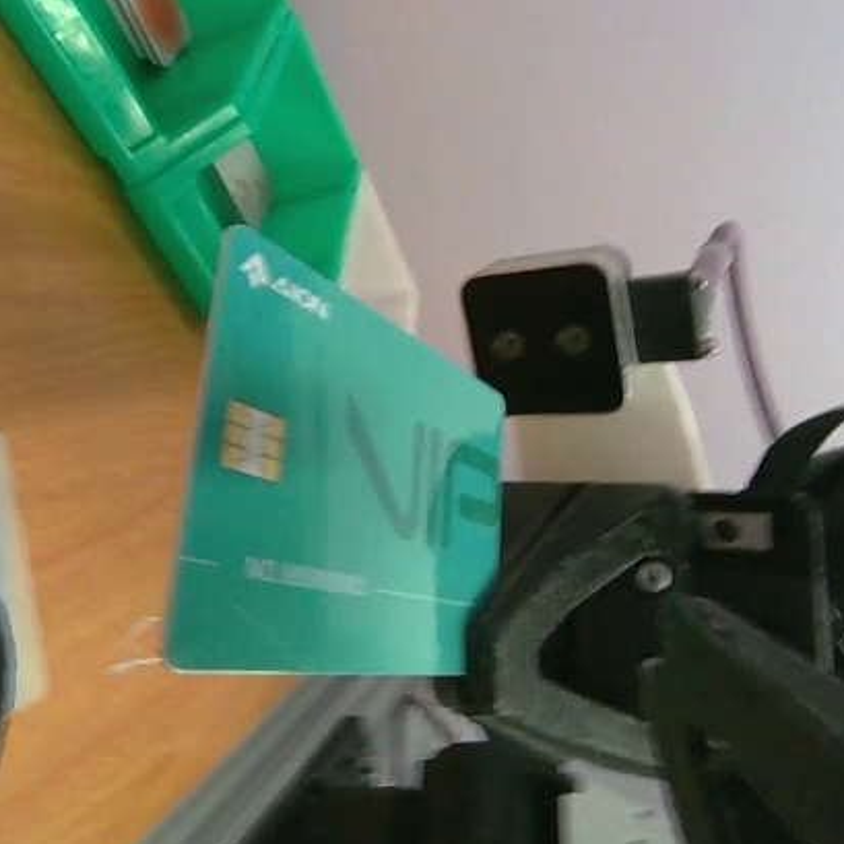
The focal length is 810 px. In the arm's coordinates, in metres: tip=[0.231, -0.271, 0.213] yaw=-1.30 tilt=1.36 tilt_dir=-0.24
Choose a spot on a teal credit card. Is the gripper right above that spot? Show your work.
Teal credit card: at (343, 504)
Spot straight below the gripper: (262, 647)
Error right in the picture ~ 0.010 m
Error up in the picture ~ 0.022 m
Picture right, in the arm's axes = (cos(yaw), sin(yaw)) = (cos(-1.30), sin(-1.30)) = (0.267, -0.964)
Picture up, in the arm's axes = (-sin(yaw), cos(yaw)) = (0.964, 0.267)
Move = error right * picture right + error up * picture up = 0.010 * (0.267, -0.964) + 0.022 * (0.964, 0.267) = (0.024, -0.004) m
Goal = tip + move = (0.231, -0.271) + (0.024, -0.004) = (0.255, -0.275) m
Distance to move = sqrt(0.024**2 + (-0.004)**2) = 0.024 m
Lined up (within 0.02 m)? 0.024 >= 0.02, so no
